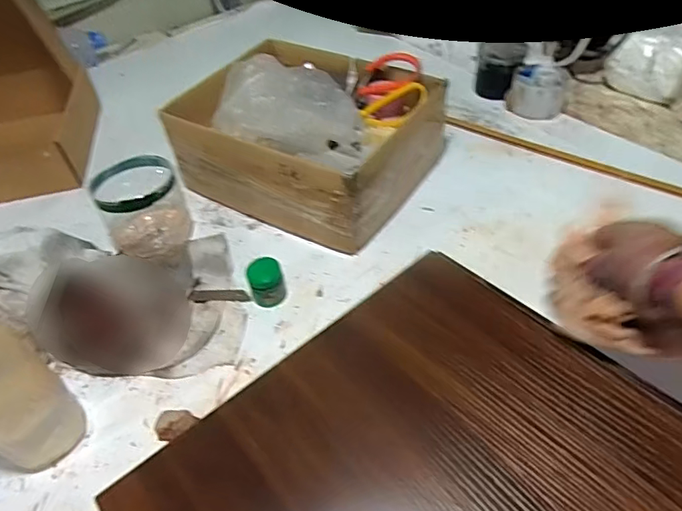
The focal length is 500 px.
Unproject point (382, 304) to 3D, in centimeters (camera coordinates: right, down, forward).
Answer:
(4.0, 4.7, 47.9)

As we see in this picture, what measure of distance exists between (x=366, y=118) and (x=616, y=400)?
44.7 cm

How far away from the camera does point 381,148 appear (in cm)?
56.6

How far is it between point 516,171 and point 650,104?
325 millimetres

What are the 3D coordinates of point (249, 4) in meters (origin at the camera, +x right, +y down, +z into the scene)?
(-0.229, -0.626, 1.238)

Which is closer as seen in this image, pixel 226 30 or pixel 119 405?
pixel 119 405

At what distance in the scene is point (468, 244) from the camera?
24.58 inches

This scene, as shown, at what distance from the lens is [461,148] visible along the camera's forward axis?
0.767 m

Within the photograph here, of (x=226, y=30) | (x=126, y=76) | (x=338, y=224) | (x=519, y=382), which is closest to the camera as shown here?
(x=519, y=382)

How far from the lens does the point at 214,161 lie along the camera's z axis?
0.656 meters

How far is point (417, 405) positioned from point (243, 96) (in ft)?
1.296

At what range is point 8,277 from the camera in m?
0.636

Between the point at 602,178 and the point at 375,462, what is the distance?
49.6cm

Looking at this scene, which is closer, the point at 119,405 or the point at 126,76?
the point at 119,405

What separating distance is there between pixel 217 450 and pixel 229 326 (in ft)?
0.598

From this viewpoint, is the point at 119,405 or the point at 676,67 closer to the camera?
the point at 119,405

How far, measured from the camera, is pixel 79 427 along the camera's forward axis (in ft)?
1.619

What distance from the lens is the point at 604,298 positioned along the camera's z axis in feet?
1.354

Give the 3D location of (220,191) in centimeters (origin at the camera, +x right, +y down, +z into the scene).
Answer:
(-17.2, -9.1, 70.7)

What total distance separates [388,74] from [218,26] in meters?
0.660

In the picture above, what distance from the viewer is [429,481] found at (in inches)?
14.54

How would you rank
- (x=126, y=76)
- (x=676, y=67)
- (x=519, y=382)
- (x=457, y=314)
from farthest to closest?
(x=126, y=76), (x=676, y=67), (x=457, y=314), (x=519, y=382)

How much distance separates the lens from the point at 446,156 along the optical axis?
753mm
